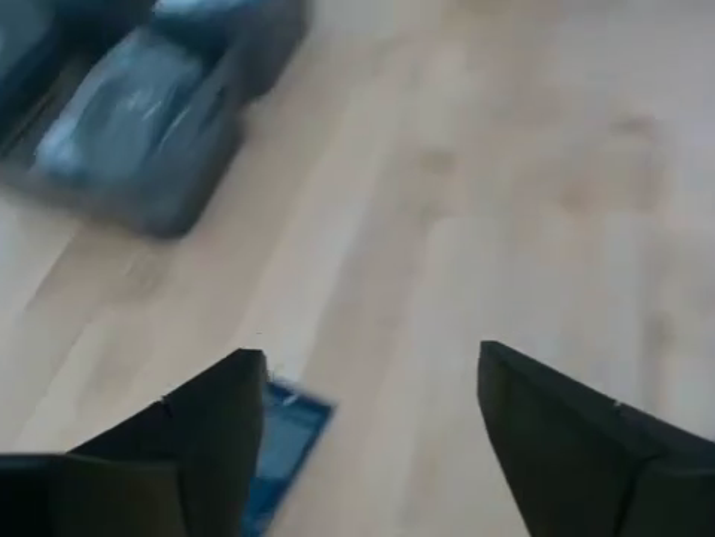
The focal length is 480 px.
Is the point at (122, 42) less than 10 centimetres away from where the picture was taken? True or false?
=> false
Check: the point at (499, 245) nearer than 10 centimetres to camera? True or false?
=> false
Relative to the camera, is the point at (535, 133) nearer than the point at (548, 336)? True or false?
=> false
